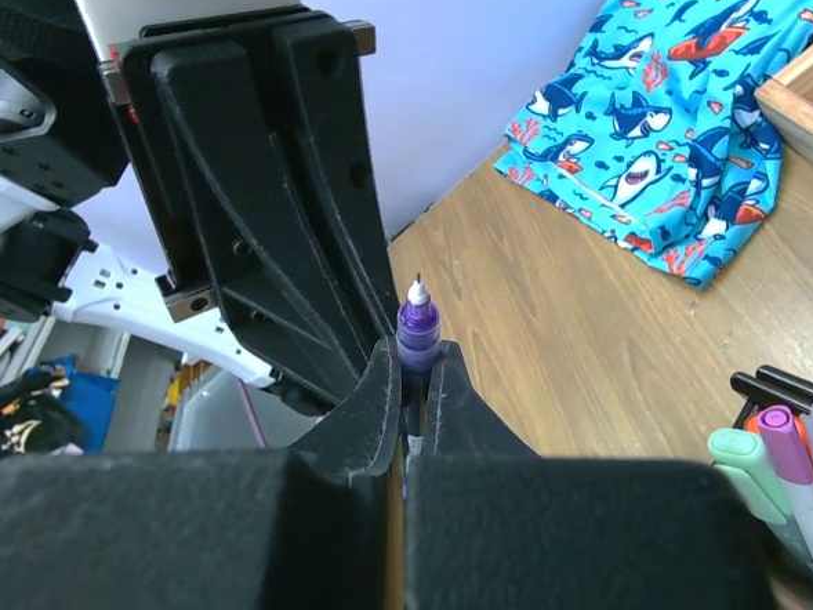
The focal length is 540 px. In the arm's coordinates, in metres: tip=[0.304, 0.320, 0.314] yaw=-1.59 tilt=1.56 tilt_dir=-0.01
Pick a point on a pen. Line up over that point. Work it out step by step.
Pen: pixel (790, 457)
Going straight down, the gripper lands at: (755, 549)
Error right in the image: about 0.060 m
Error up in the image: about -0.009 m, ignoring height (the point only appears above the landing spot because of the viewpoint)
Image right, in the arm's axes = (cos(yaw), sin(yaw)) = (cos(-1.59), sin(-1.59)) = (-0.019, -1.000)
Image up, in the arm's axes = (-sin(yaw), cos(yaw)) = (1.000, -0.019)
Move = error right * image right + error up * image up = 0.060 * (-0.019, -1.000) + (-0.009) * (1.000, -0.019) = (-0.010, -0.060) m
Goal = tip + move = (0.304, 0.320) + (-0.010, -0.060) = (0.294, 0.260) m
Length of the move = sqrt((-0.010)^2 + (-0.060)^2) = 0.061 m
Lined up before moving (within 0.02 m)? 0.061 >= 0.02, so no
